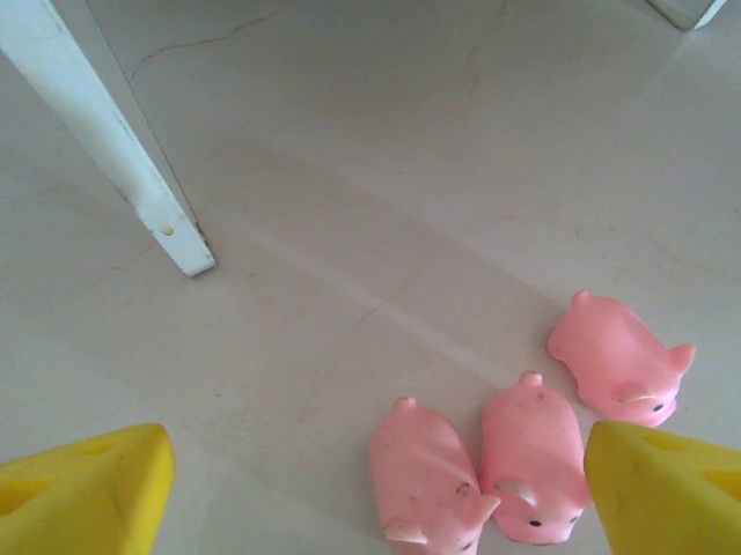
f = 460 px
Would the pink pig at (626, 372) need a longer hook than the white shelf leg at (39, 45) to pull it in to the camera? Yes
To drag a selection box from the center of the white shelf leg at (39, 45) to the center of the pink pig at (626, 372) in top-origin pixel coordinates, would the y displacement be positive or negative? Positive
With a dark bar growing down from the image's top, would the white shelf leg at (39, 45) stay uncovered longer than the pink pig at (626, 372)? No
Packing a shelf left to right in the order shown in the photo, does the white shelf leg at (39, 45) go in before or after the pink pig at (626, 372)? Before
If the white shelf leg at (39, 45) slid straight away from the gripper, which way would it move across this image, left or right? Left
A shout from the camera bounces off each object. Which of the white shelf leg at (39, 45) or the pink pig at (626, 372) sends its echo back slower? The pink pig
